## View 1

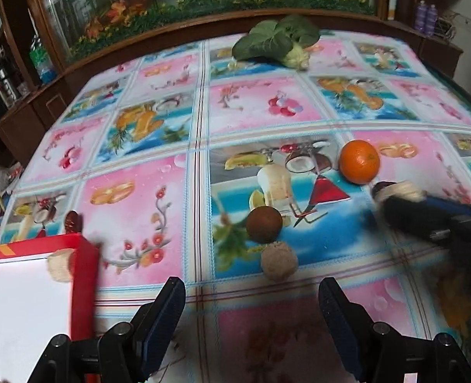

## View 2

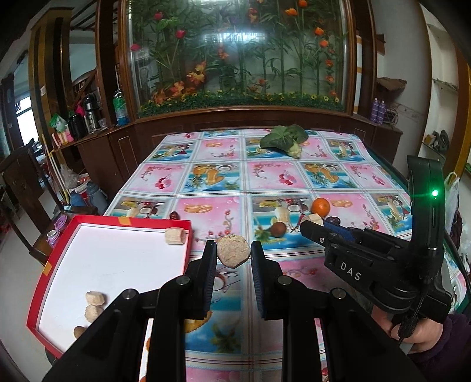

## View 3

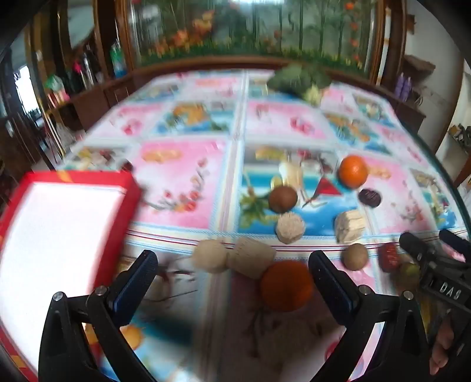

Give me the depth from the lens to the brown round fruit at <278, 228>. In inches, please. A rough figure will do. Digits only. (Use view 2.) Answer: 10
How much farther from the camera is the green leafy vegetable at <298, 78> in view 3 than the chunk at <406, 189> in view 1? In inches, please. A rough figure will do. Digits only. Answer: 8
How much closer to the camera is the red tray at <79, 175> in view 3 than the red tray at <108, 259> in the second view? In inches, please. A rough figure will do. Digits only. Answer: 3
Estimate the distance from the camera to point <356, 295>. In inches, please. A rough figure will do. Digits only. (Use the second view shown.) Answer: 7
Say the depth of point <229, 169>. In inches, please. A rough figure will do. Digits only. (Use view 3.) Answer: 8
